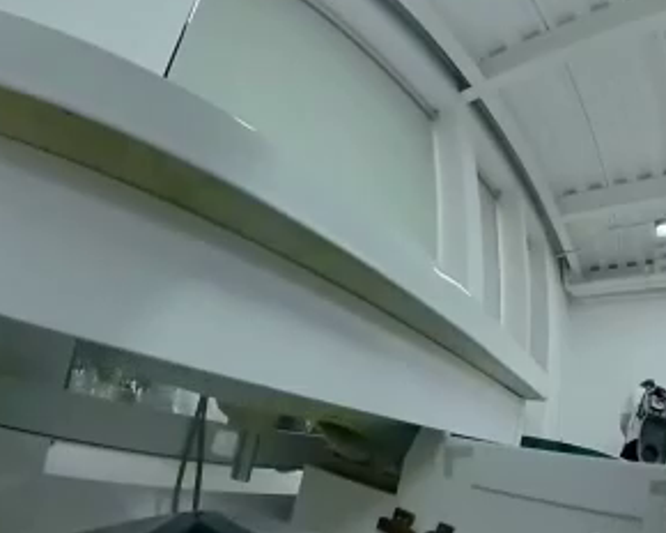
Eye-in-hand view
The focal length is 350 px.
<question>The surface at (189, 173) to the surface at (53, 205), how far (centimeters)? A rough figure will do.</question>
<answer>7 cm.</answer>
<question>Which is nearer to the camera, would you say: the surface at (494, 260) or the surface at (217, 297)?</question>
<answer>The surface at (217, 297).</answer>
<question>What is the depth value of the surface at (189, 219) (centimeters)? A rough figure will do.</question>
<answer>19 cm.</answer>
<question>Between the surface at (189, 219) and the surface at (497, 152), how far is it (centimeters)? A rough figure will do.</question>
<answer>294 cm.</answer>
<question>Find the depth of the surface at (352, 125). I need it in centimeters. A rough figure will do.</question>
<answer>160 cm.</answer>
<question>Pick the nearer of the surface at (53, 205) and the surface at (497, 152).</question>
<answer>The surface at (53, 205).</answer>
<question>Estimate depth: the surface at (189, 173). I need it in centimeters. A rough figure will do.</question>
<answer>16 cm.</answer>
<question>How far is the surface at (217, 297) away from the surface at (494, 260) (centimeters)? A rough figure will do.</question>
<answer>288 cm.</answer>
